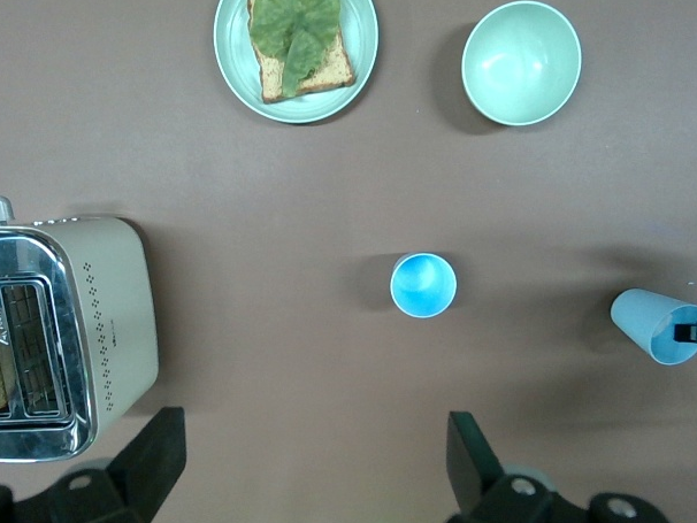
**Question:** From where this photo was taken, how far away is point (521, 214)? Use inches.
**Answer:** The depth is 23.3 inches.

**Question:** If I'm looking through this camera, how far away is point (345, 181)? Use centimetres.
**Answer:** 58.9 centimetres.

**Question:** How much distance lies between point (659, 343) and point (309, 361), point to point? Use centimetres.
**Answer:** Best guess: 43.1 centimetres.

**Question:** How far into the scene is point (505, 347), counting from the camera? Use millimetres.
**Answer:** Estimated at 621 millimetres.

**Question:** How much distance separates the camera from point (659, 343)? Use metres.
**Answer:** 0.505 metres.

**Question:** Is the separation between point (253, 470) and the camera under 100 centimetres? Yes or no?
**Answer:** Yes

